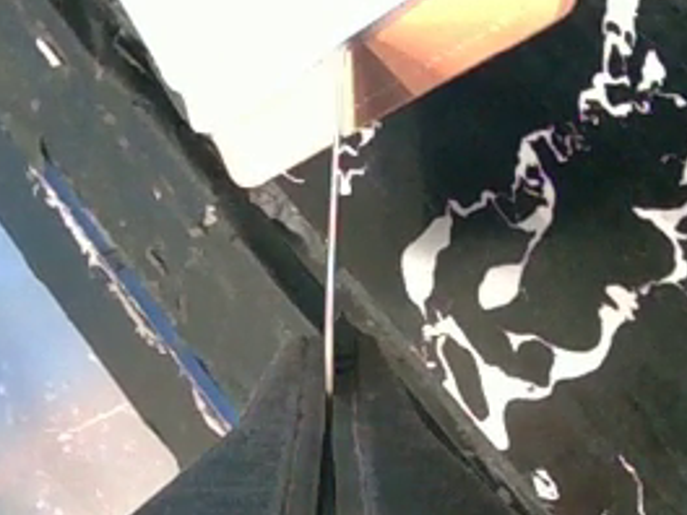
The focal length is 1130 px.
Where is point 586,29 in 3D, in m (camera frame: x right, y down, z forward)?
(0.034, -0.032, 0.158)

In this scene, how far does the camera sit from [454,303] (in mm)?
211

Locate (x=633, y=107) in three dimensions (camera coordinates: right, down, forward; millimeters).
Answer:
(41, -21, 157)

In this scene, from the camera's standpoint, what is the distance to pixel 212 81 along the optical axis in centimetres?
21.9

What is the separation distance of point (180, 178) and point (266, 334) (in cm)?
4.5

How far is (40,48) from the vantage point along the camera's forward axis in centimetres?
31.7

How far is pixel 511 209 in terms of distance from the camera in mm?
187

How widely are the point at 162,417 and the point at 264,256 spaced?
102mm

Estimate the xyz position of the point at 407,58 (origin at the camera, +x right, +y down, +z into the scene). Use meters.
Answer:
(0.010, -0.032, 0.182)

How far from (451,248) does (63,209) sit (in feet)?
0.56

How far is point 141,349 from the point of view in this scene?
344mm

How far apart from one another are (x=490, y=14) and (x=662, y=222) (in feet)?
0.13

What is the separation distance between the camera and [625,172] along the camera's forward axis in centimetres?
16.4

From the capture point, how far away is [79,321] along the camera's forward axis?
0.37m

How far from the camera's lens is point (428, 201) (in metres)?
0.20

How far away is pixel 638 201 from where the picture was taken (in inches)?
6.49
